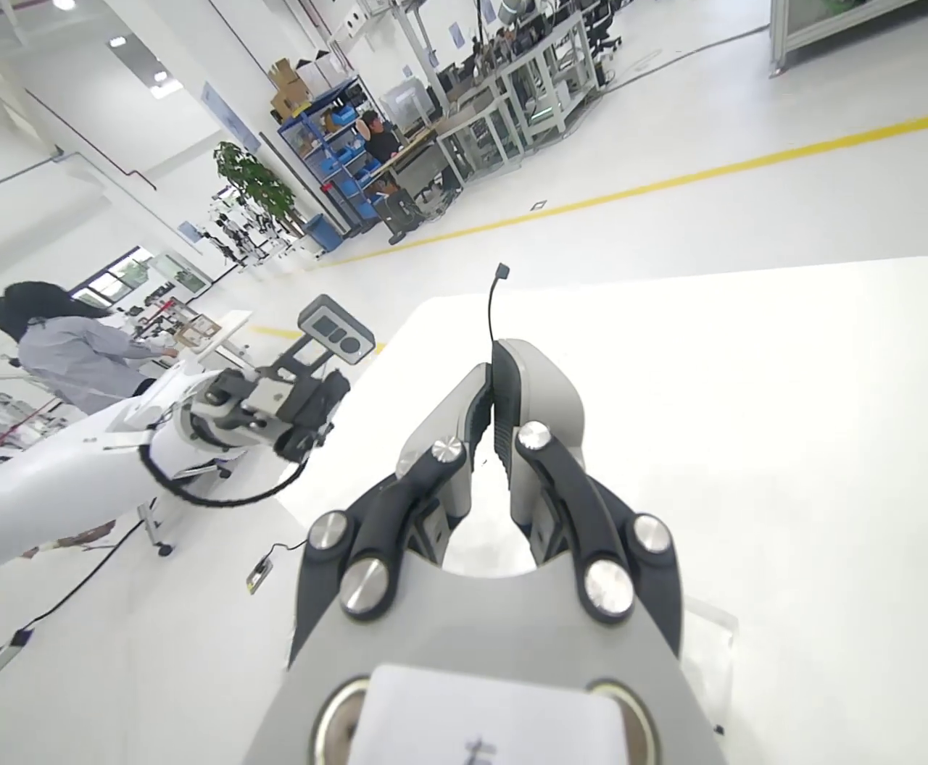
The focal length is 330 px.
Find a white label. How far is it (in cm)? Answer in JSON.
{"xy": [417, 716], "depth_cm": 4.4}
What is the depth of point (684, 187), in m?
1.881
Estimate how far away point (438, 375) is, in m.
0.655
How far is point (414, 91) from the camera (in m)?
3.785
